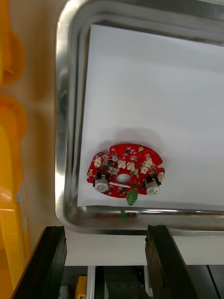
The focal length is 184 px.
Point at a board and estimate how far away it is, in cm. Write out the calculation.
Pixel: (125, 174)
Endpoints: (87, 175), (158, 166)
Size in the image = √((158 - 87)² + (175 - 166)²) = 72 px
Real size ≈ 8.5 cm
Depth = focal length × real size / size in the image = 184 × 8.5 / 72 = 21.7 cm
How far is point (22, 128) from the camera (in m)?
0.19
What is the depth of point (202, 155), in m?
0.23
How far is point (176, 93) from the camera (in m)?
0.19
